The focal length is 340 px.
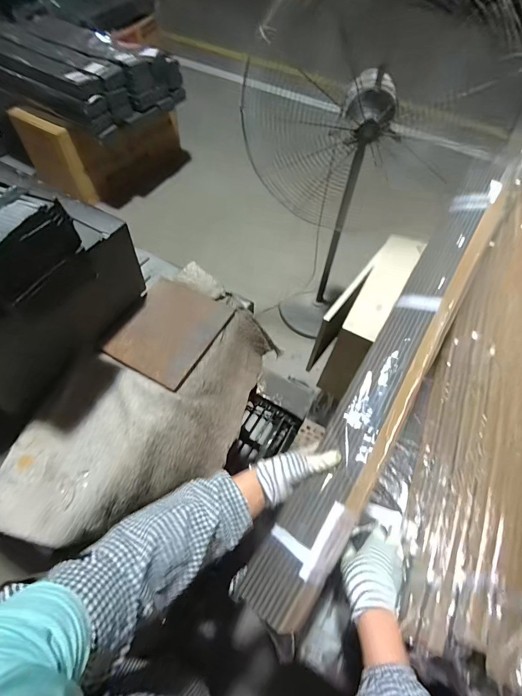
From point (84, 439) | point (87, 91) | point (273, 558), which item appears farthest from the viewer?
point (87, 91)

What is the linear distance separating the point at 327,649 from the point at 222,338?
1.909 feet

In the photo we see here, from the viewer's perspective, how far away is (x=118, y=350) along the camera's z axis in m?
0.624

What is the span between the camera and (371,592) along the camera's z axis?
49.2cm

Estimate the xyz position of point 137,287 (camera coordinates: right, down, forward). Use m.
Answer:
(-0.244, -0.118, 0.669)

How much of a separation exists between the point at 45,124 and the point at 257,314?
1598 mm

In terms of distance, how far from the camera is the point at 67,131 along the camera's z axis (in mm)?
1969

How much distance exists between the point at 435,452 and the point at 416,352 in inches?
8.77

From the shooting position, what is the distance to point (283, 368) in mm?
1666

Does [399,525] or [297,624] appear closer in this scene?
[297,624]

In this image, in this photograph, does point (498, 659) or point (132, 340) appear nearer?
point (498, 659)

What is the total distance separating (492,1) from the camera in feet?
2.583

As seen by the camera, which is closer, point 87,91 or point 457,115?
point 457,115

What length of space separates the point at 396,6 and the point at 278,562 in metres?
1.254

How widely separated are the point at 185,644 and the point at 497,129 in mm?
1852

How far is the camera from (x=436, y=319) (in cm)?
62.5

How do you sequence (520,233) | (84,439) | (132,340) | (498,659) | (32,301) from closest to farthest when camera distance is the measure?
(498,659) < (32,301) < (84,439) < (132,340) < (520,233)

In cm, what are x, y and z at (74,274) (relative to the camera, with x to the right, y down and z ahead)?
(-25.1, -9.8, 45.7)

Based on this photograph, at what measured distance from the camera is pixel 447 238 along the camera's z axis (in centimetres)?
68.9

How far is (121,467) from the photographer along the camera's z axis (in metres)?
0.522

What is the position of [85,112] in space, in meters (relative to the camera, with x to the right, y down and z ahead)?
(-0.874, -1.167, 1.684)

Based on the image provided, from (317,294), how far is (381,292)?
2.668 feet

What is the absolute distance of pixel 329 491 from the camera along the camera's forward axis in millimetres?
511
